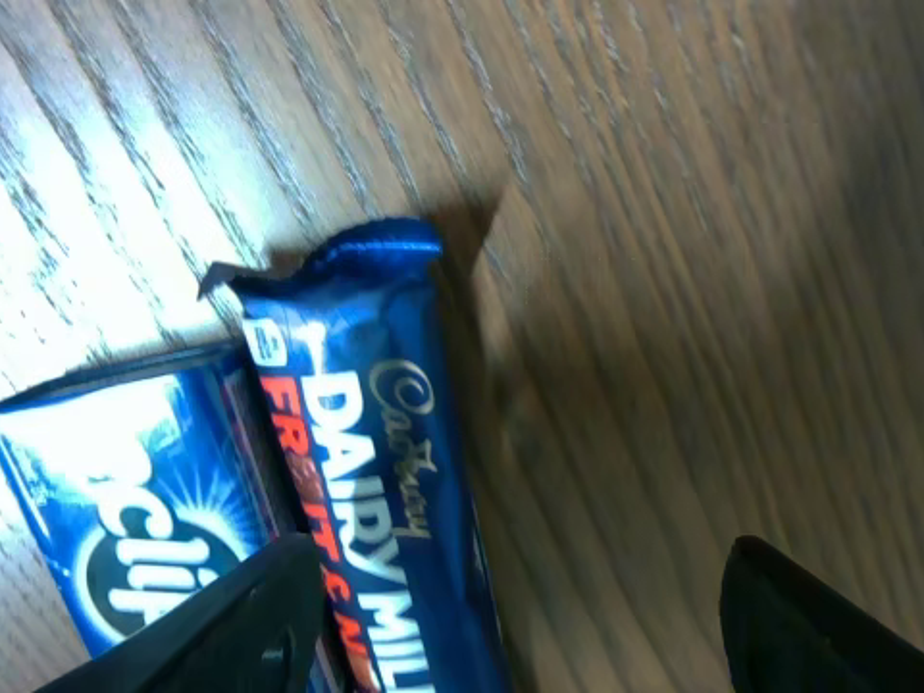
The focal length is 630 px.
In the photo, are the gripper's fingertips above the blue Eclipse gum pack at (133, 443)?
No.
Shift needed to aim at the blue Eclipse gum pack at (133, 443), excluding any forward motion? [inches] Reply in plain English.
Move 2.4 in left and 0.6 in up to align with the blue Eclipse gum pack at (133, 443).
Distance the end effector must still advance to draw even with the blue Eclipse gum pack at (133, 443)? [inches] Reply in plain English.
Around 0.5 in forward.
